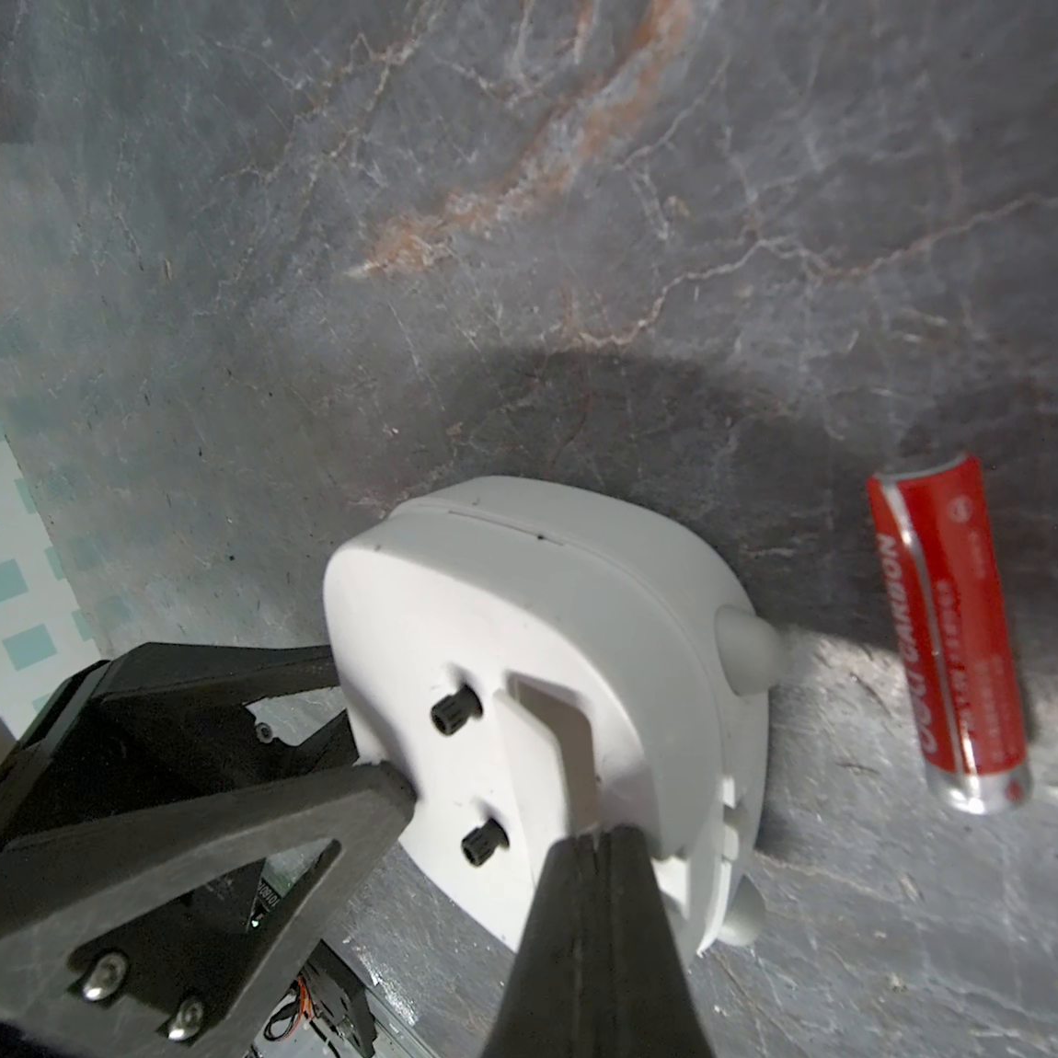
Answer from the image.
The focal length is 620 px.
What distance separates the alarm at column 536, row 621 from the camera (cm)? No need to be exact. Answer: Approx. 10cm.
What is the true length of the battery at column 952, row 631, not its size in pixels (cm)? No need to be exact. Answer: Approx. 5cm.
Kindly provide the distance between the table at column 968, row 239 and the alarm at column 536, row 621. (in cm) No need to be exact. Answer: Approx. 8cm.
